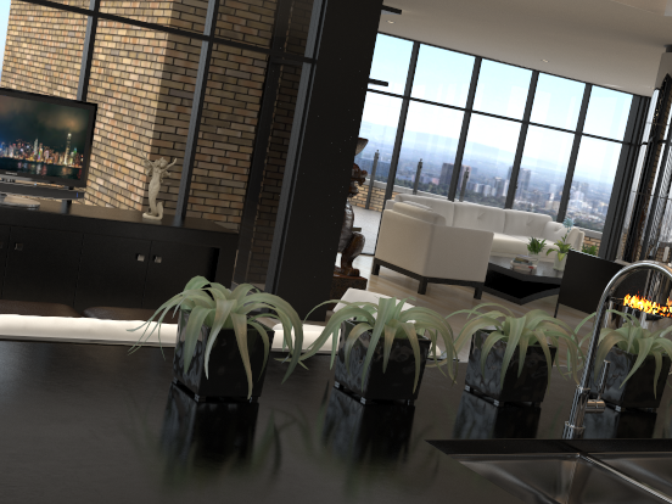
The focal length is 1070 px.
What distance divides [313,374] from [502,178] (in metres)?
12.4

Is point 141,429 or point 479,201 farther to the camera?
point 479,201

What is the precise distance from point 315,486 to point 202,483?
0.63 ft

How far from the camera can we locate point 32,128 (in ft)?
22.8

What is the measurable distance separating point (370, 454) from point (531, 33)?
342 inches

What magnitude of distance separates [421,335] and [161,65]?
227 inches

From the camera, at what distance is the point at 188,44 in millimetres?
7851

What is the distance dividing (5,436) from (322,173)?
22.4 ft

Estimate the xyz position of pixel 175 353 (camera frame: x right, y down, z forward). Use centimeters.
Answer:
(-33, 21, 222)

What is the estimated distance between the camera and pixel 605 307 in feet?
7.62

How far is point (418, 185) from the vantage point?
13.9m

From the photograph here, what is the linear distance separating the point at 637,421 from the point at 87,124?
17.2 ft

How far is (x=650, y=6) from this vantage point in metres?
2.60

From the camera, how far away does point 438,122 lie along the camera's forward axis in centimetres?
1387

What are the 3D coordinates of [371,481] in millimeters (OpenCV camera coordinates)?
(61, 390, 1811)

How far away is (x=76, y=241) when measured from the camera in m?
7.00

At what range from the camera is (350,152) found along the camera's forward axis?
8.57 m

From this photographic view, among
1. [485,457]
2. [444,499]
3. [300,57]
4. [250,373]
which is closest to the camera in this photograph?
[444,499]

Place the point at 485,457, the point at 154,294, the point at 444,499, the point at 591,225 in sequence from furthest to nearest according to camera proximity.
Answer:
1. the point at 591,225
2. the point at 154,294
3. the point at 485,457
4. the point at 444,499

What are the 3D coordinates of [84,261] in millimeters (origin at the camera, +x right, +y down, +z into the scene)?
(-1633, 62, 7051)

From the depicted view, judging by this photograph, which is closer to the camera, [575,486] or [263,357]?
[263,357]

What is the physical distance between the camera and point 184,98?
26.0 feet

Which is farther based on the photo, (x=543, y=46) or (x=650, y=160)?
(x=543, y=46)
